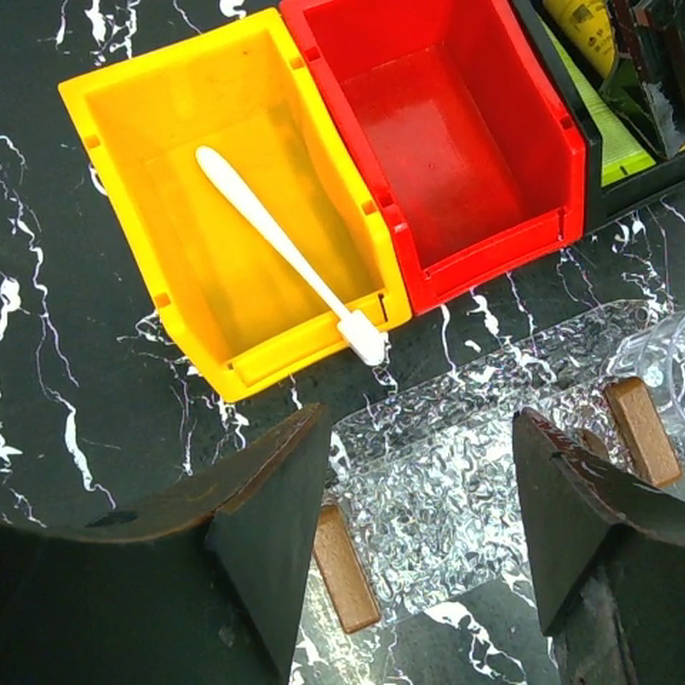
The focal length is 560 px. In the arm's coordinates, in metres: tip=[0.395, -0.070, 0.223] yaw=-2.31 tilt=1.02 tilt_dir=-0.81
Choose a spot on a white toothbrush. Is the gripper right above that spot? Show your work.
White toothbrush: pixel (356, 327)
Where the gripper would land: (383, 427)
Gap right in the image ≈ -0.019 m
Gap up in the image ≈ 0.053 m
Image right, in the arm's axes = (cos(yaw), sin(yaw)) = (cos(-2.31), sin(-2.31)) = (-0.674, -0.739)
Image up, in the arm's axes = (-sin(yaw), cos(yaw)) = (0.739, -0.674)
Move = gap right * image right + gap up * image up = -0.019 * (-0.674, -0.739) + 0.053 * (0.739, -0.674) = (0.052, -0.022) m
New position = tip + move = (0.395, -0.070) + (0.052, -0.022) = (0.447, -0.092) m
Distance to move = sqrt(0.052^2 + (-0.022)^2) = 0.056 m
Lined up (within 0.02 m)? 0.056 >= 0.02, so no
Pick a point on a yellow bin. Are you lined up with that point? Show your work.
Yellow bin: pixel (231, 89)
Where the gripper would land: (383, 427)
Gap right in the image ≈ -0.097 m
Gap up in the image ≈ 0.197 m
Image right, in the arm's axes = (cos(yaw), sin(yaw)) = (cos(-2.31), sin(-2.31)) = (-0.674, -0.739)
Image up, in the arm's axes = (-sin(yaw), cos(yaw)) = (0.739, -0.674)
Move = gap right * image right + gap up * image up = -0.097 * (-0.674, -0.739) + 0.197 * (0.739, -0.674) = (0.211, -0.061) m
New position = tip + move = (0.395, -0.070) + (0.211, -0.061) = (0.606, -0.131) m
Distance to move = sqrt(0.211^2 + (-0.061)^2) = 0.220 m
Lined up (within 0.02 m)? 0.220 >= 0.02, so no
